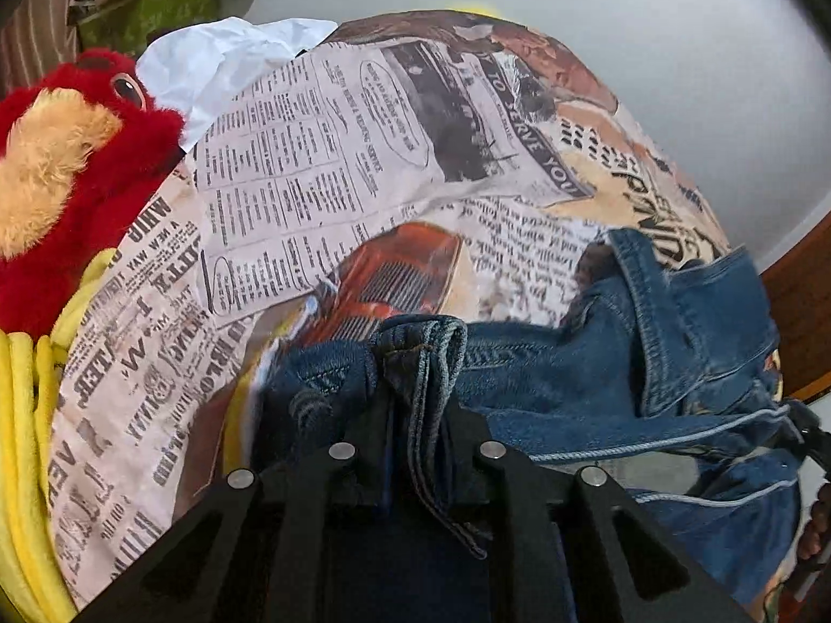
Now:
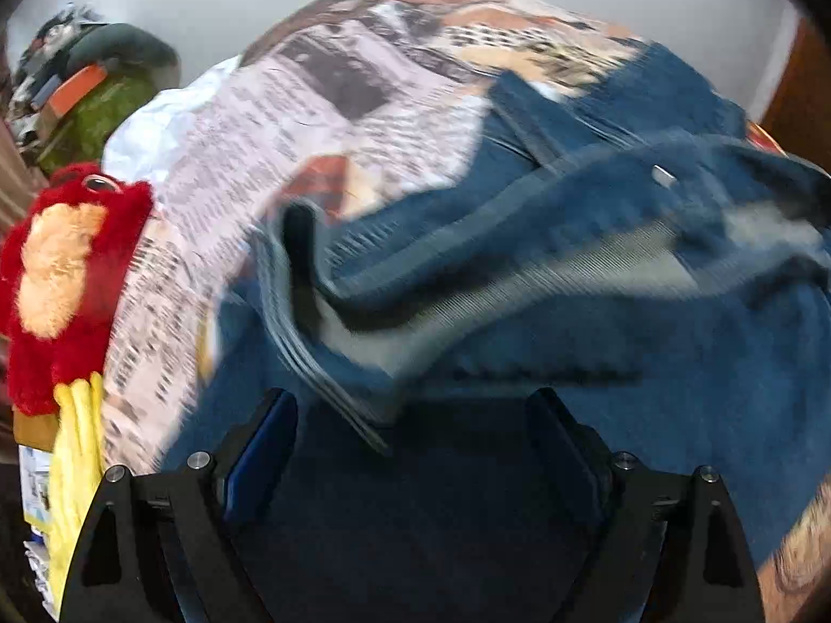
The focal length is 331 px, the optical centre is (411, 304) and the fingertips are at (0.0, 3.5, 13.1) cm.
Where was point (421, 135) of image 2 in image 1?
[530, 248]
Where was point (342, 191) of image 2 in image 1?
[444, 284]
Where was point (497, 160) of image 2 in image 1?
[613, 332]
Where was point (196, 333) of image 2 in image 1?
[204, 376]
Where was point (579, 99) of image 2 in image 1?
[672, 280]
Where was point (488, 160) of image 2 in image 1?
[606, 330]
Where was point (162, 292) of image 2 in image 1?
[164, 291]
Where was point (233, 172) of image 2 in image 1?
[297, 170]
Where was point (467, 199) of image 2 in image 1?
[578, 366]
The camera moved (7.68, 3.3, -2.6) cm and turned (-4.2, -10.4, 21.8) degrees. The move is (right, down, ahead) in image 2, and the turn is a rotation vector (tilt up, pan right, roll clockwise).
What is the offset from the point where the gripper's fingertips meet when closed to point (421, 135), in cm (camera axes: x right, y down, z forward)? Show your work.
Match in image 1: (530, 248)
Lens distortion: small
Without the rotation = (530, 248) rotated by (4.2, 10.4, -21.8) degrees = (567, 161)
Shift in x = 567 − 421 = 146 px
Pixels from centre = 567 − 411 = 156 px
Depth = (focal length × move right − pixels from centre × move ahead) ÷ shift = (331 × 7.68 − 156 × (-2.6)) ÷ 146 = (2542.08 − (-405.6)) ÷ 146 = 2947.68 ÷ 146 = 20.2 cm
Right of the camera ≈ 0.6 cm
Down from the camera ≈ -11.3 cm
Offset = (right, down, depth) − fingertips = (0.6, -11.3, 20.2) − (0.0, 3.5, 13.1) = (0.6, -14.8, 7.1) cm
Between the fingers? no
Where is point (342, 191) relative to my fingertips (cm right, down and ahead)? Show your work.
Match in image 1: (444, 284)
Lens distortion: small
Without the rotation = (444, 284) rotated by (4.2, 10.4, -21.8) degrees = (491, 236)
Shift in x = 491 − 342 = 149 px
Pixels from centre = 491 − 411 = 80 px
Depth = (focal length × move right − pixels from centre × move ahead) ÷ shift = (331 × 7.68 − 80 × (-2.6)) ÷ 149 = (2542.08 − (-208)) ÷ 149 = 2750.08 ÷ 149 = 18.5 cm
Right of the camera ≈ -4.1 cm
Down from the camera ≈ -6.6 cm
Offset = (right, down, depth) − fingertips = (-4.1, -6.6, 18.5) − (0.0, 3.5, 13.1) = (-4.1, -10.1, 5.4) cm
Between the fingers? no
